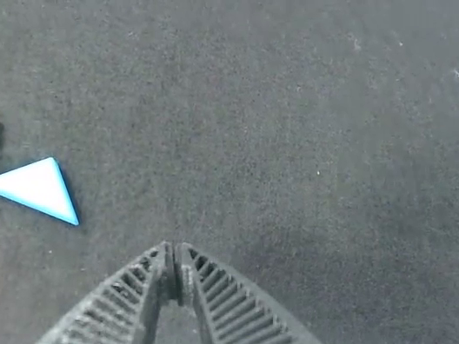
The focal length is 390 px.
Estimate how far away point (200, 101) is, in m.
0.209
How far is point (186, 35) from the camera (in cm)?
22.2
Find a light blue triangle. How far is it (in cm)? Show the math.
Position in the image: (35, 188)
Edge pixels: (28, 206), (48, 157)
Apparent size = √((48 - 28)² + (206 - 157)²) = 53 px
True size ≈ 2.4 cm
Depth = focal length × true size / apparent size = 390 × 2.4 / 53 = 17.7 cm
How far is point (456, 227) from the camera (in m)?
0.195
